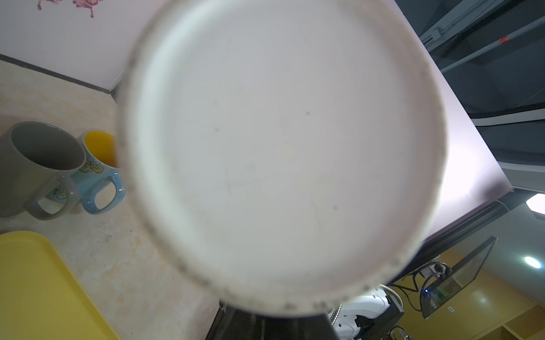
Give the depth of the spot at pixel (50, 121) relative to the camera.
About 40.5 centimetres.
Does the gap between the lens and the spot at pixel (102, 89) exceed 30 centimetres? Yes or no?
yes
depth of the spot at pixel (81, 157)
Roughly 30.1 centimetres from the viewpoint.
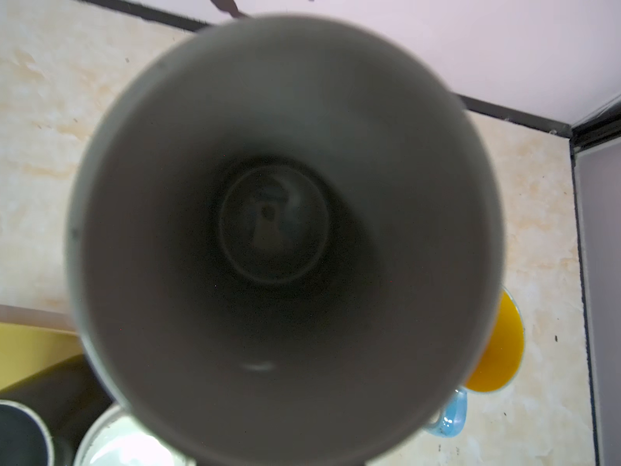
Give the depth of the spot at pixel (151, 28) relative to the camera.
About 31.0 centimetres.
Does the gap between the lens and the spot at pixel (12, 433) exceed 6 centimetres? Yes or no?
yes
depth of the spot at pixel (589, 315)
Roughly 40.3 centimetres from the viewpoint.
